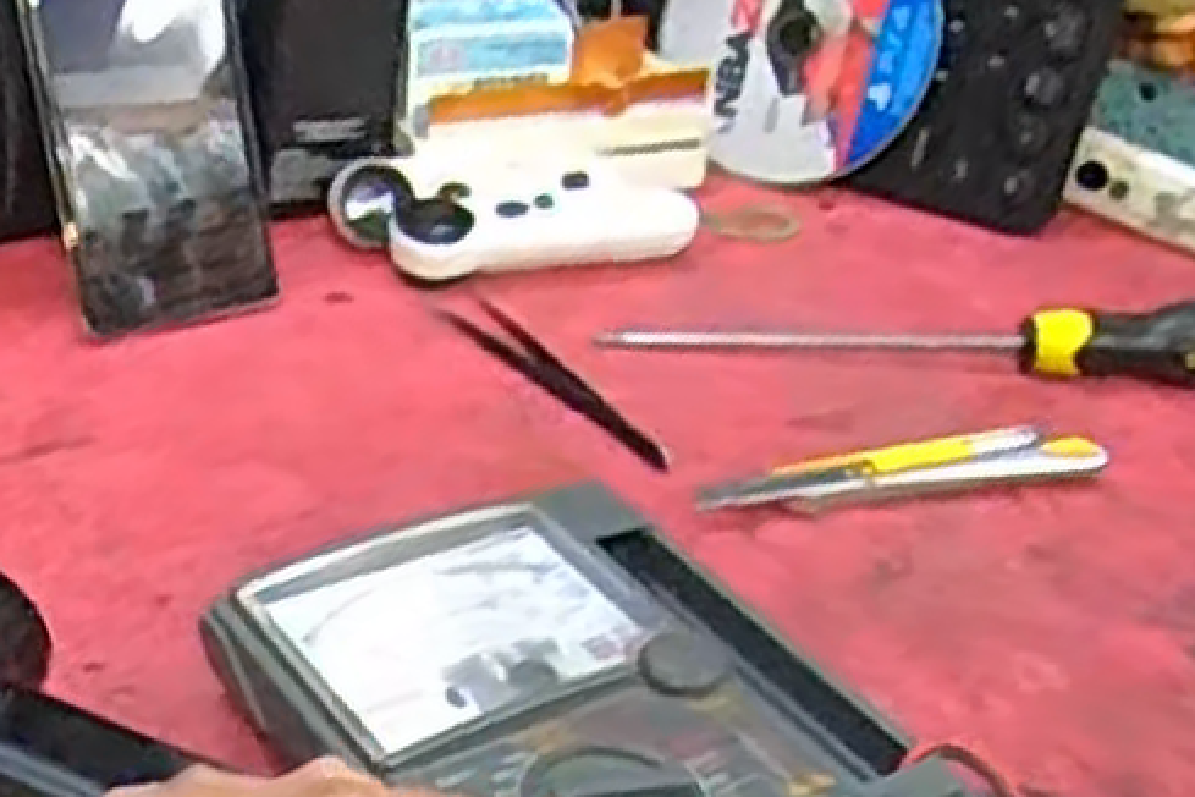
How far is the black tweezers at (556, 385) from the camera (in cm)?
61.6
